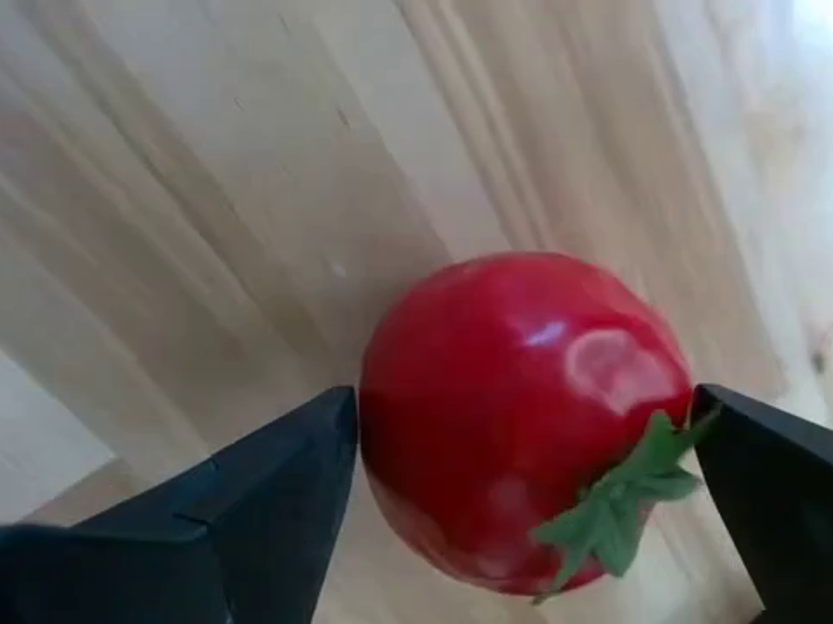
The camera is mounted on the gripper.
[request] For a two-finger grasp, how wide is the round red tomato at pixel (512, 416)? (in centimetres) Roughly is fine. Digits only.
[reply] 6
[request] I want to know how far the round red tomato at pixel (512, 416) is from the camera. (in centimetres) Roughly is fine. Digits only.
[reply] 9
